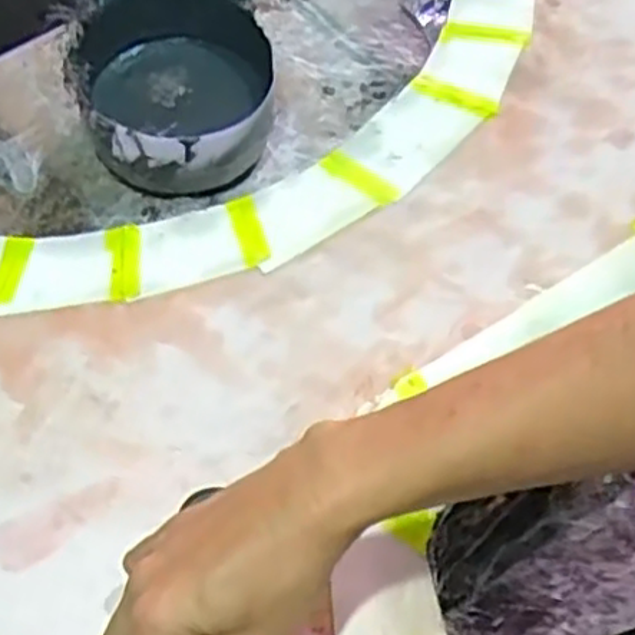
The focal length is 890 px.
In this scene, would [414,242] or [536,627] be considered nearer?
[414,242]

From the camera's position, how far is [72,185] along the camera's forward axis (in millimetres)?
788

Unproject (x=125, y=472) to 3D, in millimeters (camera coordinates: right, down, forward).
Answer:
(-104, 84, 474)

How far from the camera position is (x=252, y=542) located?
0.356 meters

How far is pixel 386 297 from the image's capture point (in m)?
0.536

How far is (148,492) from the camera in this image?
1.540 feet

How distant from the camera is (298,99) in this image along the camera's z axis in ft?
2.750

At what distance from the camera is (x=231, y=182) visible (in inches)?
30.63

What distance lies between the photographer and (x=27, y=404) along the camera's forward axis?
49.1 centimetres

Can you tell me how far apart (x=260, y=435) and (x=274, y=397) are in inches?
0.92

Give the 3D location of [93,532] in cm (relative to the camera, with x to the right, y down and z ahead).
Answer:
(-11.7, 11.3, 45.6)

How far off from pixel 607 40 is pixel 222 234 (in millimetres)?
308

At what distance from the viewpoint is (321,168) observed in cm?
59.0

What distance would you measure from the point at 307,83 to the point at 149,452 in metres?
0.477

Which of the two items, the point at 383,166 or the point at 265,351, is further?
the point at 383,166

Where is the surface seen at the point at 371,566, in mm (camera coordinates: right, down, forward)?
(28, 128, 453)

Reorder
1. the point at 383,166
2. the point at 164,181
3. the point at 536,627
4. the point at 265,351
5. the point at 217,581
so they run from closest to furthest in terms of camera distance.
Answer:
the point at 217,581 < the point at 265,351 < the point at 383,166 < the point at 164,181 < the point at 536,627

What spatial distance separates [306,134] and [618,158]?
0.322 m

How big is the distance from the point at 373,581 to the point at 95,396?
0.183 m

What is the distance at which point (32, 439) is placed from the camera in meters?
0.481

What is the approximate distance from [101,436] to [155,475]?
0.038 meters

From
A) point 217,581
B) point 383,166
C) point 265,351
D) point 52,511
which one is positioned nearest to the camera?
point 217,581

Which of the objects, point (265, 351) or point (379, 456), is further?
point (265, 351)
